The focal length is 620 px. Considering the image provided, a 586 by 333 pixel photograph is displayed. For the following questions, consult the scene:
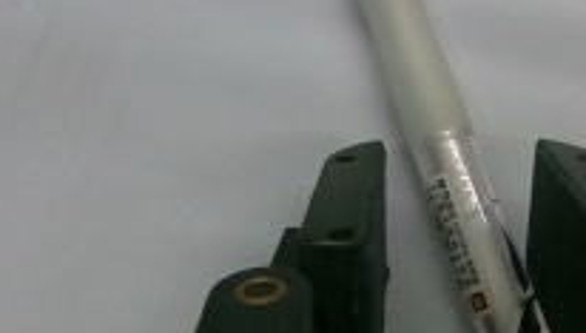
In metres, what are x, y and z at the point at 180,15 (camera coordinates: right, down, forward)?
(-0.021, -0.029, 0.130)

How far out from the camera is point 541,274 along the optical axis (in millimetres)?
87

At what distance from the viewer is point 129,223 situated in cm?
11.7

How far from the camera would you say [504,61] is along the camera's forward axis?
0.119m

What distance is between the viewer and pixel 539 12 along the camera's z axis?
12.2 centimetres

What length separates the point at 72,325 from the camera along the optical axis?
4.41 inches

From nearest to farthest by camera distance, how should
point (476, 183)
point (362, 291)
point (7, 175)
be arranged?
point (362, 291), point (476, 183), point (7, 175)

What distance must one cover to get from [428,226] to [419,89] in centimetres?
2.5

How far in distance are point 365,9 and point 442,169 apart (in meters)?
0.038

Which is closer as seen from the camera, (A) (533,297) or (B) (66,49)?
(A) (533,297)

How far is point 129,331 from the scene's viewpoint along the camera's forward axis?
11.0cm

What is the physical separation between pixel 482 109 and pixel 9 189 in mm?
87

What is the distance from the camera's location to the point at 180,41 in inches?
5.03

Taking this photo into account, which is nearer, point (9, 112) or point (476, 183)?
point (476, 183)

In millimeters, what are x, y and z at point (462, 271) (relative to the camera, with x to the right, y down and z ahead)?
(28, 17, 98)

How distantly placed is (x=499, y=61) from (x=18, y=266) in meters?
0.095

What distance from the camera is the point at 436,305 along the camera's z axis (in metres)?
0.105
